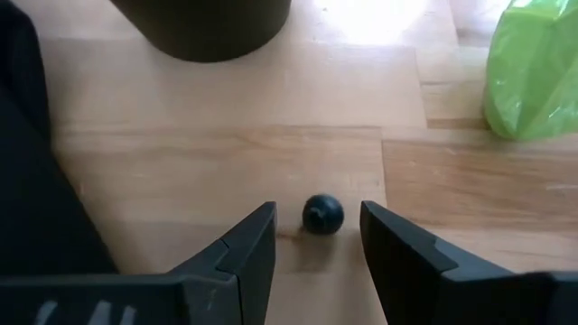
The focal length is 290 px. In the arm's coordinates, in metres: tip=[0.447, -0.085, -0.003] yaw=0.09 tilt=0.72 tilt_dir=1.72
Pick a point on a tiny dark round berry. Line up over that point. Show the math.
Tiny dark round berry: at (321, 213)
Spot straight below the gripper: (322, 212)
Offset right in the image ≈ 0.000 m
Offset up in the image ≈ -0.001 m
Image right, in the arm's axes = (cos(yaw), sin(yaw)) = (cos(0.09), sin(0.09)) = (0.996, 0.090)
Image up, in the arm's axes = (-sin(yaw), cos(yaw)) = (-0.090, 0.996)
Move = offset right × image right + offset up × image up = 0.000 × (0.996, 0.090) + (-0.001) × (-0.090, 0.996) = (0.000, -0.001) m
Target = tip + move = (0.447, -0.085) + (0.000, -0.001) = (0.447, -0.086) m
Length of the move = √(0.000² + (-0.001)²) = 0.001 m
Lined up before the move (within 0.02 m)? 0.001 < 0.02, so yes
